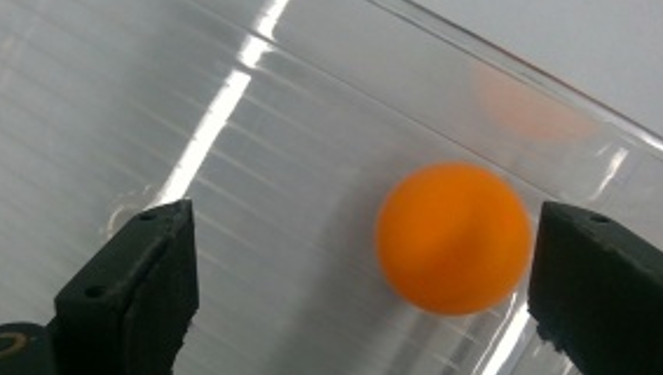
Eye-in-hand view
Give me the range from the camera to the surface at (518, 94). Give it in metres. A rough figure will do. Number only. 0.16
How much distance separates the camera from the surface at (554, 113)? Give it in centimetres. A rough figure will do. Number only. 16
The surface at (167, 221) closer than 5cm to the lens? No
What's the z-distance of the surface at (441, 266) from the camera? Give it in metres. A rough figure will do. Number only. 0.13
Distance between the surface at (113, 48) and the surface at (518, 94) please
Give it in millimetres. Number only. 138
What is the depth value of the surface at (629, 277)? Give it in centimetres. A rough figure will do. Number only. 8
